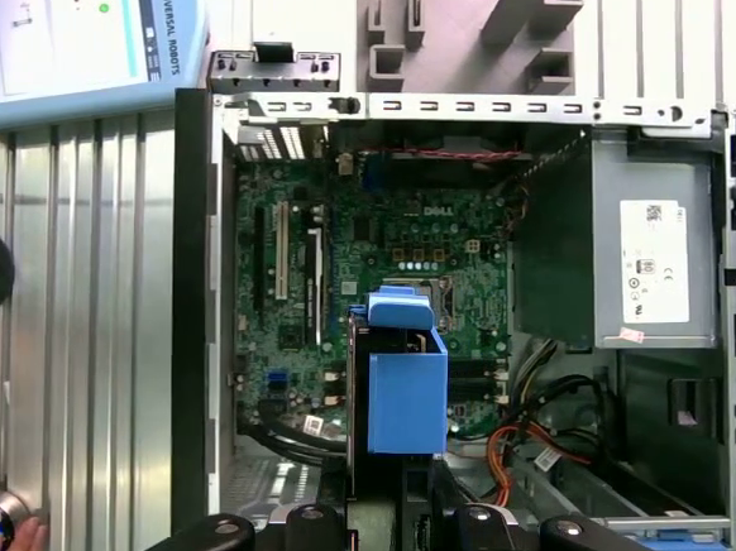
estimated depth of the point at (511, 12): 16.8 inches.
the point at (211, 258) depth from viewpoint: 11.6 inches.
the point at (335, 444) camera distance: 14.6 inches.
